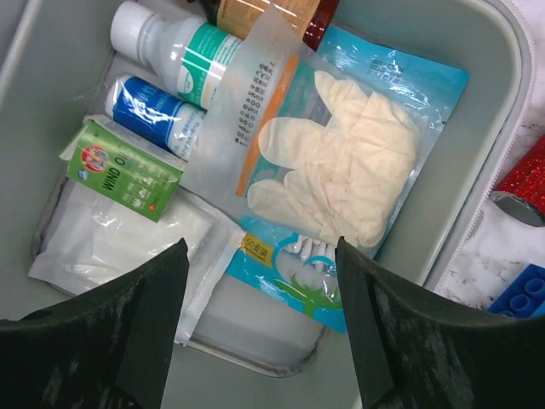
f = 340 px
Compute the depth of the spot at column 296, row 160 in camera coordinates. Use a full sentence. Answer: The spot at column 296, row 160 lies at roughly 19.0 cm from the camera.
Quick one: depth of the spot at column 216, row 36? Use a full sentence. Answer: The distance between the lens and the spot at column 216, row 36 is 17.6 cm.
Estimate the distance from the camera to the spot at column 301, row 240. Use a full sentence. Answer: The spot at column 301, row 240 is at a depth of 21.0 cm.
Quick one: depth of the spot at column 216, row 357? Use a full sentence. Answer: From the look of it, the spot at column 216, row 357 is 23.5 cm from the camera.
